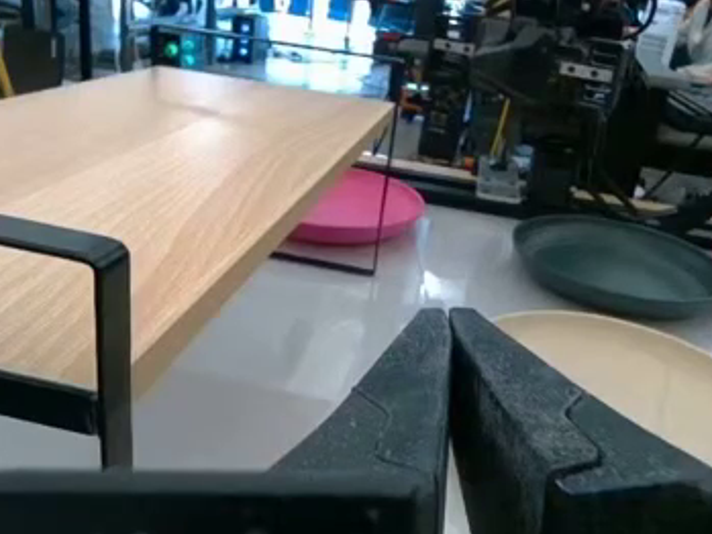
Tell me how far into the scene the spot at (1, 286) sits, measured from the camera. Give it in millimetres. Roughly is fine. Number only. -> 188
Camera distance of the spot at (35, 70)? Give it in millimetres. Roughly is fine. Number only. -> 3578
Depth check: which is nearer the camera, the spot at (449, 520) or the spot at (362, 121)? -> spot at (449, 520)
The spot at (647, 129) is how far from the camera? Give it in millimetres. Roughly is fine. Number only. -> 993
Work out how much farther the spot at (364, 369) lies from the camera than the spot at (396, 406) does. Give it in millimetres. Roughly is fine. Number only. -> 368
